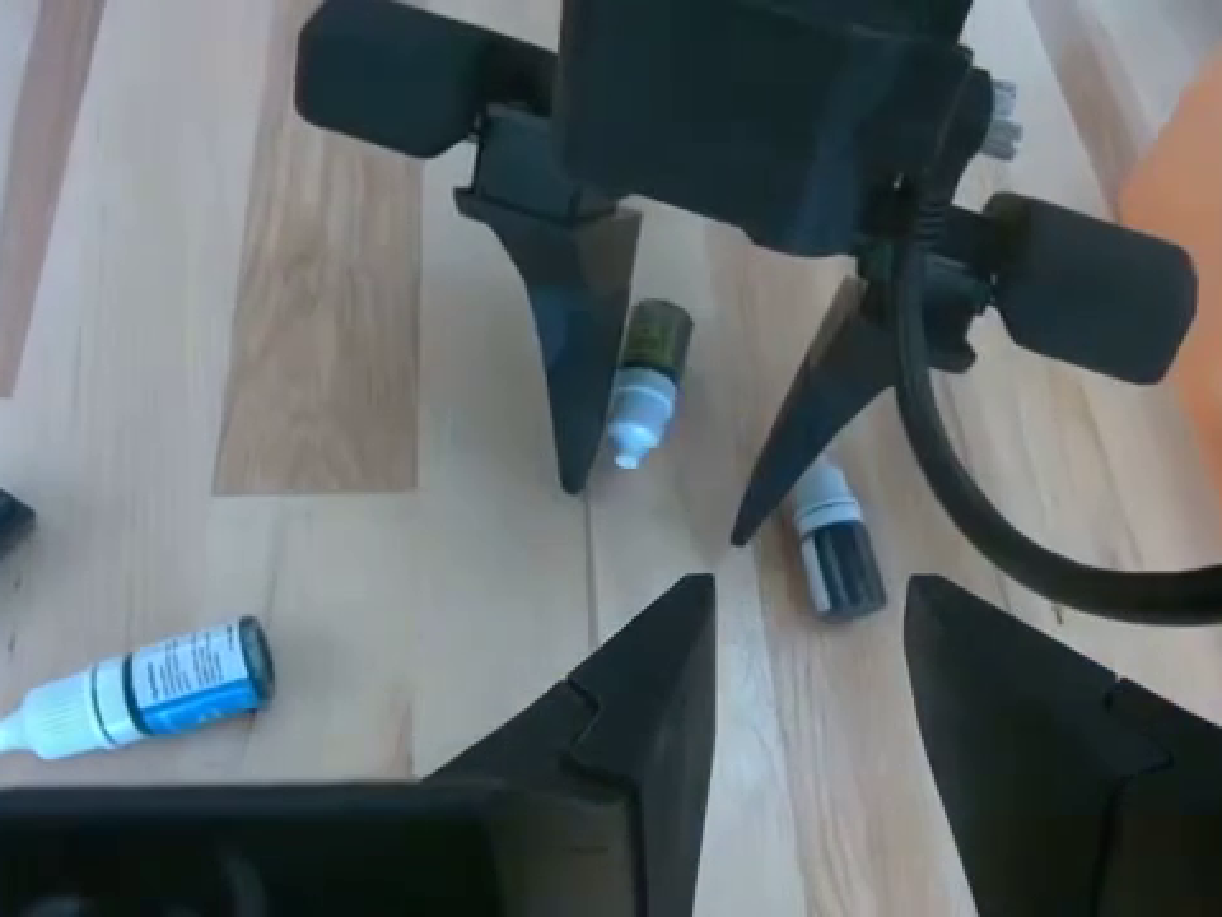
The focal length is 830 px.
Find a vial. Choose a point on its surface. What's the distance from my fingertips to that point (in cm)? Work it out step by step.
Where the fingertips would meet: at (813, 604), depth ≈ 10.9 cm
Vial: at (156, 691), depth ≈ 16.2 cm
Ahead = object depth − fingertip depth = 16.2 − 10.9 = 5.3 cm
Right of the fingertips ≈ -12.5 cm
Down from the fingertips ≈ 2.7 cm
Total distance = √(ahead² + right² + down²) = √(5.3² + (-12.5)² + 2.7²) = 13.8 cm
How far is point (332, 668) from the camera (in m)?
0.188
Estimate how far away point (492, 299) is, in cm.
24.0
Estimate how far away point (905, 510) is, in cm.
24.9
